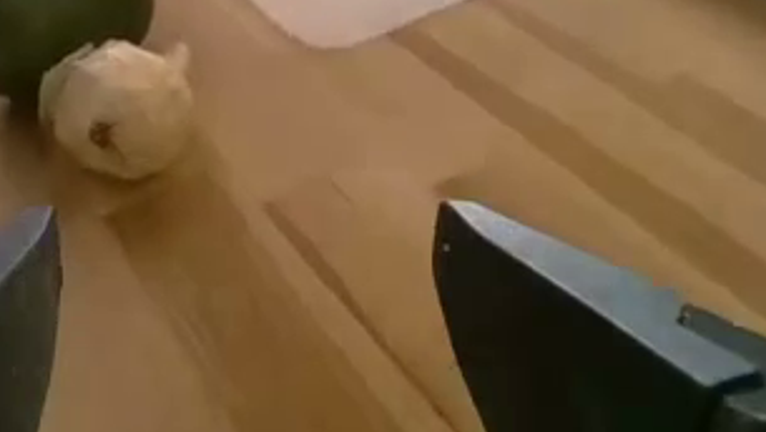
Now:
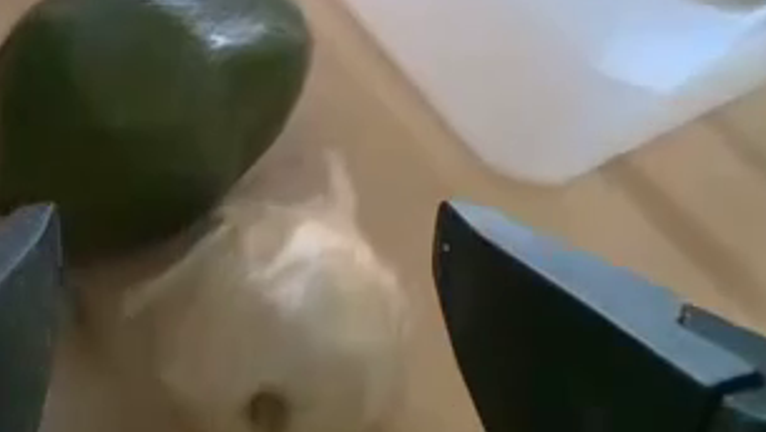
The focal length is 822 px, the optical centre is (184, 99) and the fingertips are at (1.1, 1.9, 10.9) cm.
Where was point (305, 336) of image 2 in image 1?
[102, 82]
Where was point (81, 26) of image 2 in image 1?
out of view
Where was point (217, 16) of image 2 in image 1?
out of view
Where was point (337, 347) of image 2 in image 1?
[123, 88]
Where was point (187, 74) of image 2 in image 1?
out of view
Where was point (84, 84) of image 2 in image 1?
[13, 11]
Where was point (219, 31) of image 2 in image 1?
out of view
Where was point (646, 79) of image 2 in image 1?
out of view
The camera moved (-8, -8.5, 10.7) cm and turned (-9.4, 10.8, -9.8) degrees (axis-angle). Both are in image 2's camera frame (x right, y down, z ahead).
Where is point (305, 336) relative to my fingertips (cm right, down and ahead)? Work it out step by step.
Match in image 1: (102, 82)
Lens distortion: small
Corrected for the turn = (102, 82) rotated by (9.4, -10.8, 9.8) degrees = (-46, -86)
Shift in y = -86 - 336 = -422 px
Pixels from centre = -86 - 99 = -185 px
Depth = (focal length · move down - pixels from centre · move ahead) / shift = (822 · (-8.5) - (-185) · 10.7) / (-422) = (-6987 - (-1979.5)) / (-422) = -5007.5 / (-422) = 11.9 cm
Right of the camera = (x - centre x) · depth / focal length = (305 - 184) · 11.9 / 822 = 1.8 cm
Down from the camera = (y - centre y) · depth / focal length = (336 - 99) · 11.9 / 822 = 3.4 cm
From the fingertips = (right, down, depth) - fingertips = (1.8, 3.4, 11.9) - (1.1, 1.9, 10.9) = (0.7, 1.5, 1.0) cm
Between the fingers? no
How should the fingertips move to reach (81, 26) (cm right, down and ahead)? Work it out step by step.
Match in image 1: out of view, so can't triangulate
Depth by eye ≈ 14.4 cm
Right of the camera = (x - centre x) · depth / focal length = (81 - 184) · 14.4 / 822 = -1.8 cm
Down from the camera = (y - centre y) · depth / focal length = (26 - 99) · 14.4 / 822 = -1.3 cm
From the fingertips = (right, down, depth) - fingertips = (-1.8, -1.3, 14.4) - (1.1, 1.9, 10.9) = (-2.9, -3.2, 3.5) cm
Between the fingers? no
